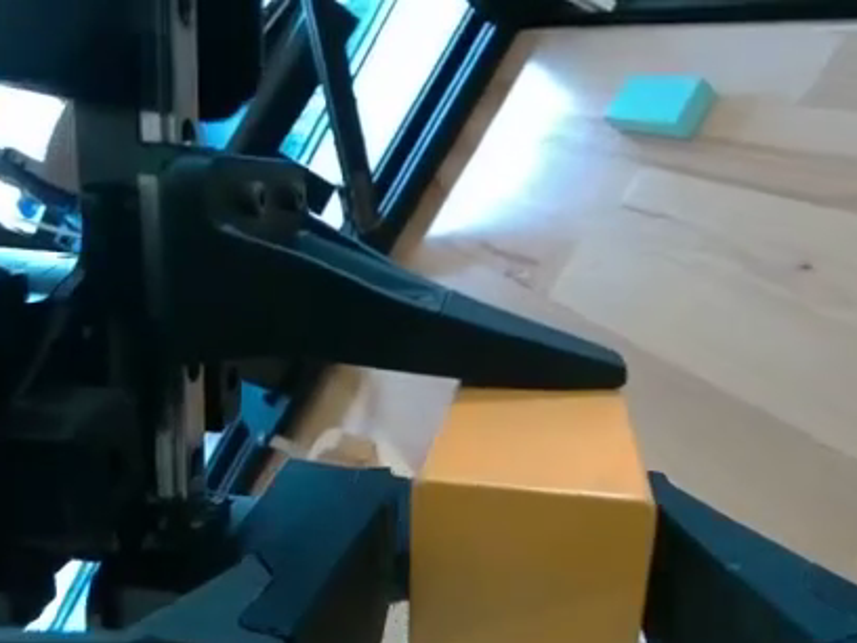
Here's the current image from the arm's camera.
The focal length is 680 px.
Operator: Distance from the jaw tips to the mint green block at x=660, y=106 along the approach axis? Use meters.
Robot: 0.345 m
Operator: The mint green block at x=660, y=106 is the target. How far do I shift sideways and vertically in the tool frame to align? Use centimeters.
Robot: right by 11.6 cm; up by 7.5 cm
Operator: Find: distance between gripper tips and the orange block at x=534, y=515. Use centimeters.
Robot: 2.0 cm
